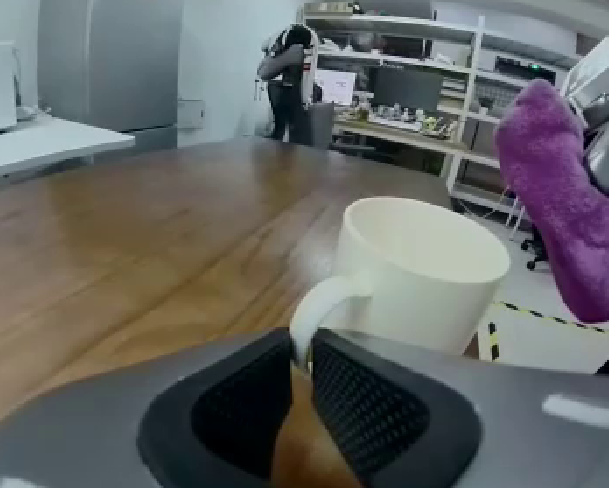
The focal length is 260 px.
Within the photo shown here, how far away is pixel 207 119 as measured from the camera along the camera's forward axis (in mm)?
1745

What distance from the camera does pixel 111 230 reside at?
0.24 m

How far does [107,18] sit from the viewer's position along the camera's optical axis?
609 mm

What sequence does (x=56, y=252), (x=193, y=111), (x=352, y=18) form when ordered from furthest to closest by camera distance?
(x=352, y=18), (x=193, y=111), (x=56, y=252)

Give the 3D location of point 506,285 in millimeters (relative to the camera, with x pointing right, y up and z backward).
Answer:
(1301, -313, -1498)

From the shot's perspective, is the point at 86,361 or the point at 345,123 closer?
the point at 86,361

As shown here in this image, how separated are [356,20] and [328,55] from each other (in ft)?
1.62

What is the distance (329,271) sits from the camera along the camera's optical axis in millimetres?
245

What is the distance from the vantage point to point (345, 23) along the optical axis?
2297 mm

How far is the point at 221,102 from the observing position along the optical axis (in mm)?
1800

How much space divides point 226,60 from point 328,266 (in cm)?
208.9

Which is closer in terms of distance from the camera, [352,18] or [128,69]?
[128,69]

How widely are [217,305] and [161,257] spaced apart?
0.08m

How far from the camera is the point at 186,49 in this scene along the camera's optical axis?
4.327ft

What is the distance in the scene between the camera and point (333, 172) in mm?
545

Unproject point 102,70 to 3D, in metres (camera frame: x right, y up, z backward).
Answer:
(-0.774, 0.629, -0.706)

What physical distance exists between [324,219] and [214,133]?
188.7 cm
